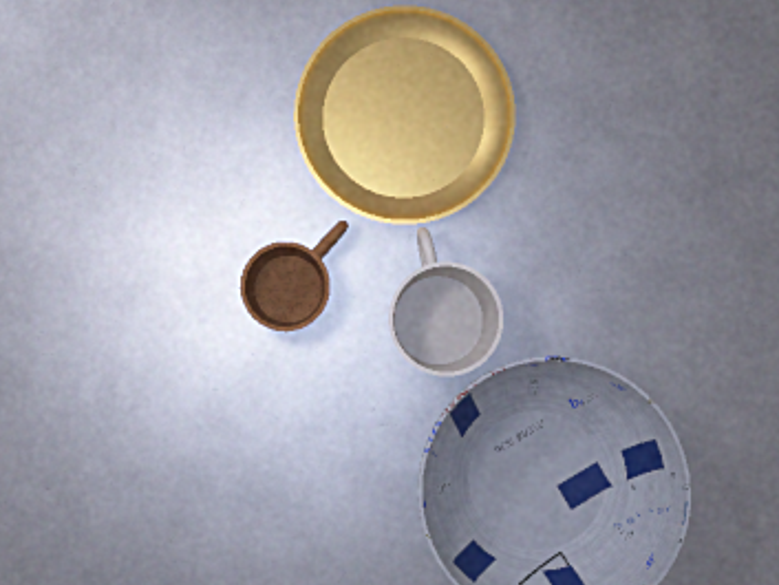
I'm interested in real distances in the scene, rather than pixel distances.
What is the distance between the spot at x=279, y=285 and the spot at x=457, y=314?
16 cm.
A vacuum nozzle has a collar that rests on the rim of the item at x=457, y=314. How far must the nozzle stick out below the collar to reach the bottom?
8 cm.
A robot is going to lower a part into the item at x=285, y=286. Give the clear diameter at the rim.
7 cm.
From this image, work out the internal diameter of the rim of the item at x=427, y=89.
19 cm.
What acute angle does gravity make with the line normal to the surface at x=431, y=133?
0°.
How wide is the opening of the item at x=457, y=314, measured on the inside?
9 cm.
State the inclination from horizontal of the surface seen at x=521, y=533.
1°.
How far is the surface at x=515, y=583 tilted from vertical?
35°.
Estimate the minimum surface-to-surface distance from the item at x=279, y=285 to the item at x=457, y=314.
5 cm.
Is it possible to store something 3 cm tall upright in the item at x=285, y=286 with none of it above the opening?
Yes.
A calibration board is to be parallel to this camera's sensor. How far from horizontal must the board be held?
3°.
